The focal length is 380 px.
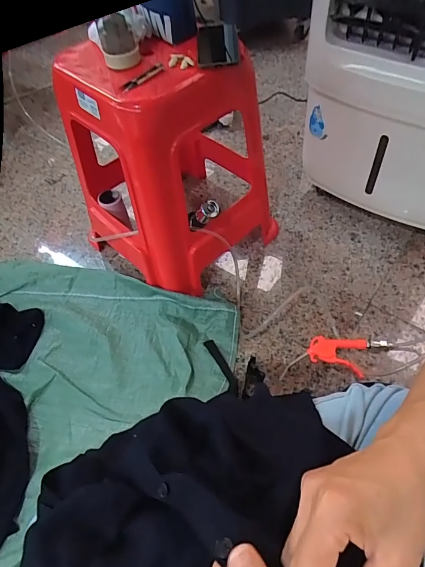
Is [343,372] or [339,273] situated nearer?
[343,372]

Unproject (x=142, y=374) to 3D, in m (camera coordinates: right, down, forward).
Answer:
(-0.160, 0.207, 0.875)

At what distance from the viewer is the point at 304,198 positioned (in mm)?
1166

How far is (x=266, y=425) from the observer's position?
0.42 meters

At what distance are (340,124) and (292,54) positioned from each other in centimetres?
99.8

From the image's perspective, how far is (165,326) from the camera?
92.6 centimetres

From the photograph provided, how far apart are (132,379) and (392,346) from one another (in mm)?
594

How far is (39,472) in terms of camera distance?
29.75 inches

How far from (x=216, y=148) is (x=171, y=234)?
1.185ft

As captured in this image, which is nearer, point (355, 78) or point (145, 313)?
point (355, 78)

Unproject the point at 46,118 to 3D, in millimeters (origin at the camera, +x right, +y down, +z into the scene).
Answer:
(-622, -620, 1436)

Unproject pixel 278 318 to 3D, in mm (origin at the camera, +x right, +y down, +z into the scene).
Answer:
(160, 85, 933)

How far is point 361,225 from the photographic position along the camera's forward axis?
3.560 ft

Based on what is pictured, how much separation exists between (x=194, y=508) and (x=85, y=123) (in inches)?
27.20

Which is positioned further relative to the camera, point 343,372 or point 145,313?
point 145,313

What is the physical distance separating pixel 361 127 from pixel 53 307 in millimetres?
845

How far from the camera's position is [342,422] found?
1.390 feet

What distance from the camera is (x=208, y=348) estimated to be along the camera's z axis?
0.89m

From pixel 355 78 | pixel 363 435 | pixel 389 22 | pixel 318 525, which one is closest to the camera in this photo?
pixel 318 525

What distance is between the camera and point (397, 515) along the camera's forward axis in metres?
0.23

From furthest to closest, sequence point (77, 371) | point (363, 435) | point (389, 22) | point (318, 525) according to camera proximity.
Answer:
point (77, 371) → point (389, 22) → point (363, 435) → point (318, 525)

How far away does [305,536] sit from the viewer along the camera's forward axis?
23.6 cm

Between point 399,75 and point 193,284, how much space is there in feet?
1.93
